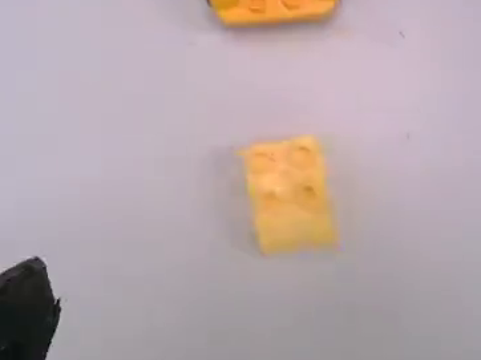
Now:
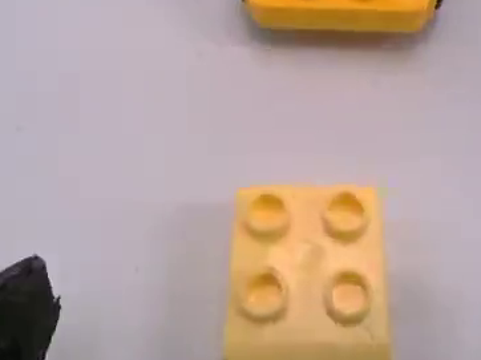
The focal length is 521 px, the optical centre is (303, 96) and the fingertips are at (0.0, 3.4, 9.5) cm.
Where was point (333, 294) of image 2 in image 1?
[300, 197]
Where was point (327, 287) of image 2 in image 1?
[297, 194]
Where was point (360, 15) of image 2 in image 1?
[293, 17]
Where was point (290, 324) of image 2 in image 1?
[283, 214]
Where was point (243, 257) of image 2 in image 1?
[254, 185]
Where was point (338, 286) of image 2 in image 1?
[302, 192]
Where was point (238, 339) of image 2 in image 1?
[262, 224]
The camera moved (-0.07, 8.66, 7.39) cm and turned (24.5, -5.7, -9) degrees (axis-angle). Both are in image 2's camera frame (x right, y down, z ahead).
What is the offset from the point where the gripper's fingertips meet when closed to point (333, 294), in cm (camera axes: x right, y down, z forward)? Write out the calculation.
In image 1: (300, 197)
Lens distortion: small
With the camera's turn undone = (300, 197) rotated by (-24.5, 5.7, 9) degrees = (318, 469)
Shift in y = 469 - 294 = 175 px
Pixels from centre = 469 - 96 = 373 px
Depth = (focal length · move down - pixels from centre · move ahead) / shift = (521 · 8.66 - 373 · 7.39) / 175 = (4511.86 - 2756.47) / 175 = 1755.39 / 175 = 10.0 cm
Right of the camera = (x - centre x) · depth / focal length = (333 - 303) · 10.0 / 521 = 0.6 cm
Down from the camera = (y - centre y) · depth / focal length = (294 - 96) · 10.0 / 521 = 3.8 cm
Offset = (right, down, depth) - fingertips = (0.6, 3.8, 10.0) - (0.0, 3.4, 9.5) = (0.6, 0.4, 0.5) cm
Would closing now pinch that exact spot? yes
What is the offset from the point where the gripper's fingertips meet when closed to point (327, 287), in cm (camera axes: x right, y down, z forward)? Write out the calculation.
In image 1: (297, 194)
Lens distortion: small
With the camera's turn undone = (297, 194) rotated by (-24.5, 5.7, 9) degrees = (315, 464)
Shift in y = 464 - 287 = 177 px
Pixels from centre = 464 - 96 = 368 px
Depth = (focal length · move down - pixels from centre · move ahead) / shift = (521 · 8.66 - 368 · 7.39) / 177 = (4511.86 - 2719.52) / 177 = 1792.34 / 177 = 10.1 cm
Right of the camera = (x - centre x) · depth / focal length = (327 - 303) · 10.1 / 521 = 0.5 cm
Down from the camera = (y - centre y) · depth / focal length = (287 - 96) · 10.1 / 521 = 3.7 cm
Offset = (right, down, depth) - fingertips = (0.5, 3.7, 10.1) - (0.0, 3.4, 9.5) = (0.5, 0.3, 0.6) cm
Would closing now pinch that exact spot? yes
